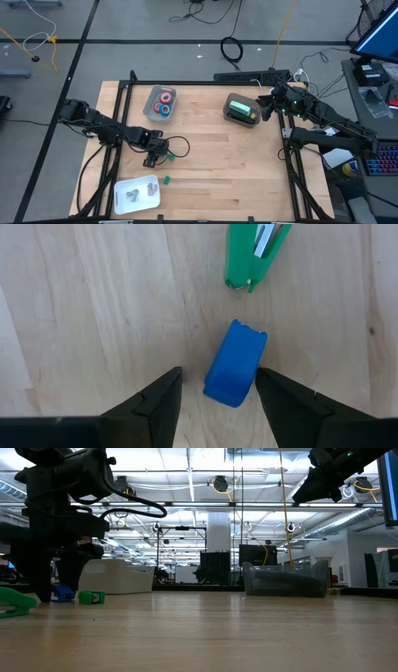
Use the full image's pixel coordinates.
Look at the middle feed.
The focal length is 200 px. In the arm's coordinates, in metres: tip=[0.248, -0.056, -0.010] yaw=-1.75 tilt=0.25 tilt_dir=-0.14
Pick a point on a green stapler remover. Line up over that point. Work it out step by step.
Green stapler remover: pixel (255, 255)
Spot straight below the gripper: (219, 373)
Error right in the picture: about 0.014 m
Error up in the picture: about 0.056 m
Picture right, in the arm's axes = (cos(yaw), sin(yaw)) = (cos(-1.75), sin(-1.75)) = (-0.178, -0.984)
Picture up, in the arm's axes = (-sin(yaw), cos(yaw)) = (0.984, -0.178)
Move = error right * picture right + error up * picture up = 0.014 * (-0.178, -0.984) + 0.056 * (0.984, -0.178) = (0.053, -0.024) m
Target = tip + move = (0.248, -0.056) + (0.053, -0.024) = (0.301, -0.080) m
Distance to move = sqrt(0.053^2 + (-0.024)^2) = 0.058 m
Lined up to begin with (within 0.02 m)? 0.058 >= 0.02, so no
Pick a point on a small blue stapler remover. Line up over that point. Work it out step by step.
Small blue stapler remover: pixel (236, 363)
Spot straight below the gripper: (219, 373)
Error right in the picture: about 0.005 m
Error up in the picture: about 0.009 m
Picture right, in the arm's axes = (cos(yaw), sin(yaw)) = (cos(-1.75), sin(-1.75)) = (-0.178, -0.984)
Picture up, in the arm's axes = (-sin(yaw), cos(yaw)) = (0.984, -0.178)
Move = error right * picture right + error up * picture up = 0.005 * (-0.178, -0.984) + 0.009 * (0.984, -0.178) = (0.008, -0.007) m
Target = tip + move = (0.248, -0.056) + (0.008, -0.007) = (0.256, -0.063) m
Distance to move = sqrt(0.008^2 + (-0.007)^2) = 0.011 m
Lined up to begin with (within 0.02 m)? 0.011 < 0.02, so yes
